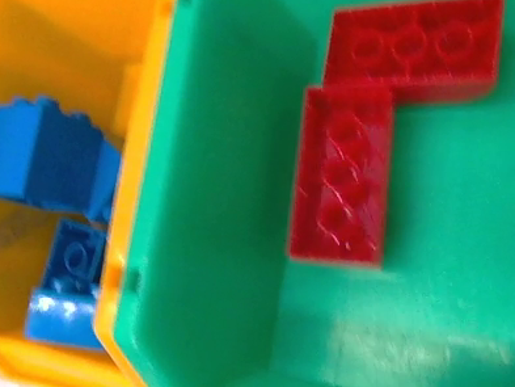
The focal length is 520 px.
**Question:** Hit the red lego at (433, 50) from its left side, as seen in the image: would it move toward the picture's middle?
**Answer:** no

**Question:** If the red lego at (433, 50) were pushed to the right in the image, would it end up nearer the photo's centre?
**Answer:** no

